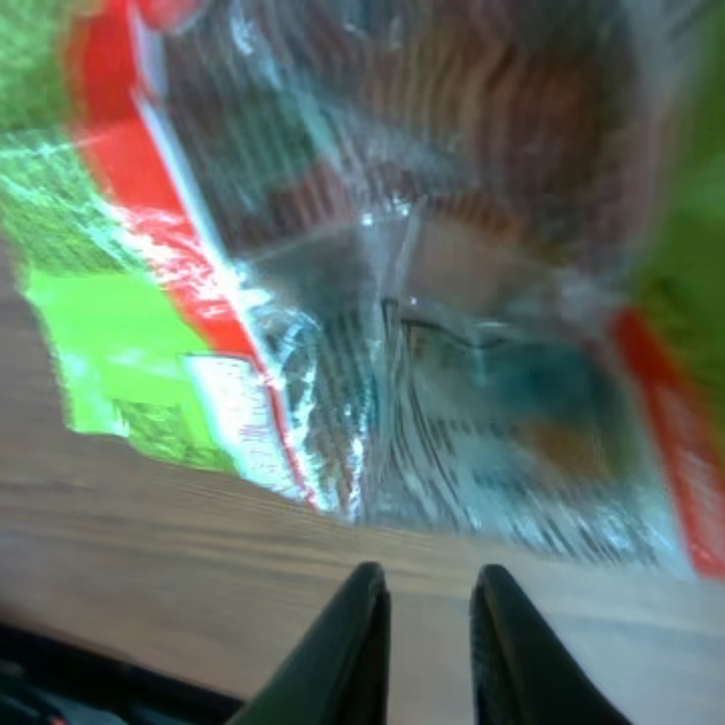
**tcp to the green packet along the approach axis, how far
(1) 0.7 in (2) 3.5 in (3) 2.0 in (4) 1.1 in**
(1)

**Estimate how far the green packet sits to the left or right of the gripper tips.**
0.2 in left

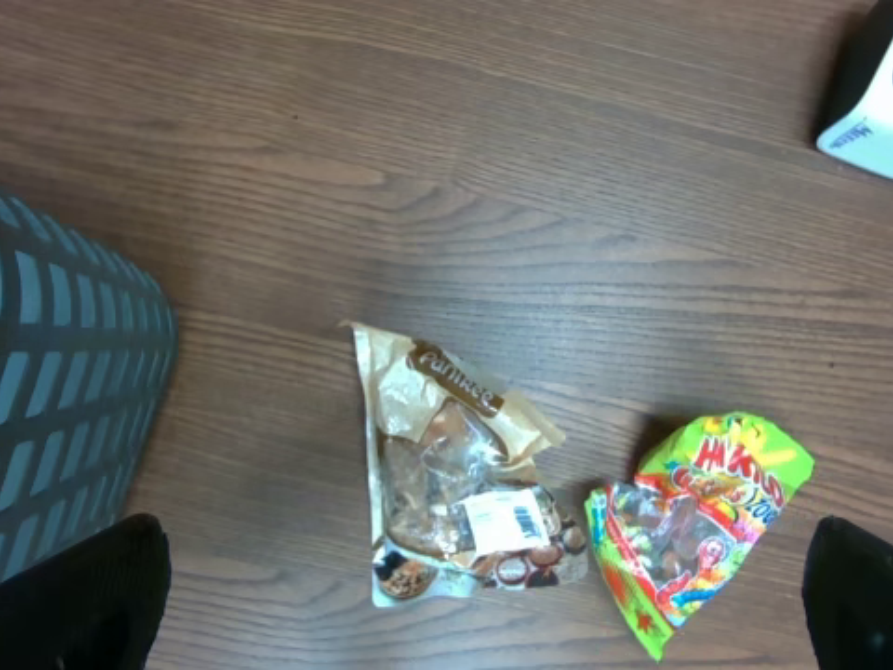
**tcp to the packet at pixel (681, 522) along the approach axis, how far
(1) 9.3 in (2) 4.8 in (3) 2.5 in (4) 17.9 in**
(1)

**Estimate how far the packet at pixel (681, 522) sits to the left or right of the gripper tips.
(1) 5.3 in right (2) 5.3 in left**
(1)

